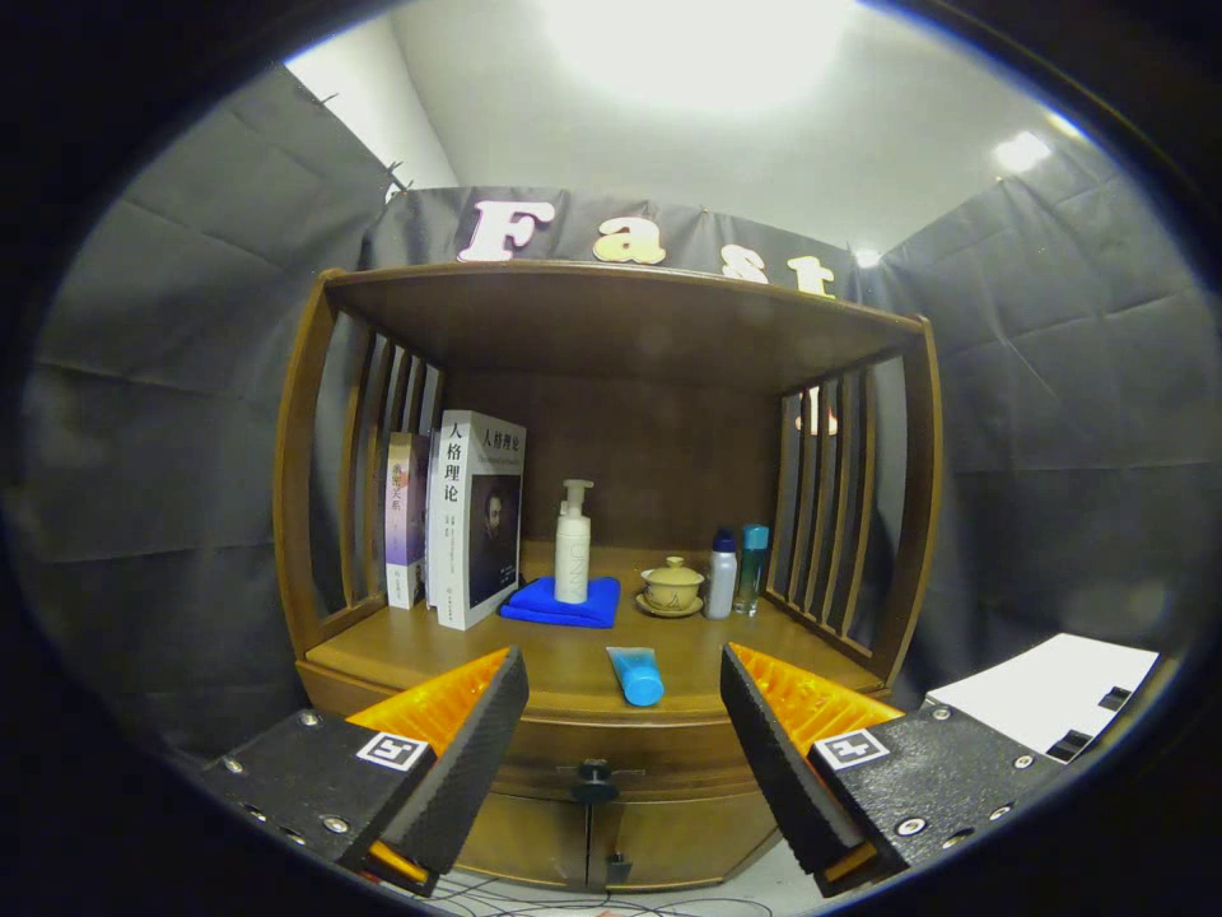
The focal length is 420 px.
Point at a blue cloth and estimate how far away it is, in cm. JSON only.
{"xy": [528, 606], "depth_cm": 46.7}
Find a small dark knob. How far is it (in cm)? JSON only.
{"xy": [591, 766], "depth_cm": 25.2}
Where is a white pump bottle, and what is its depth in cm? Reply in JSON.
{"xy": [574, 524], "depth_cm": 51.4}
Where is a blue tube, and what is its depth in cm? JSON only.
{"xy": [630, 657], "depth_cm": 34.4}
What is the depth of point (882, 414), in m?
1.039
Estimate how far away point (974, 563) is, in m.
0.750
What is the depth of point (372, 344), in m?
0.371
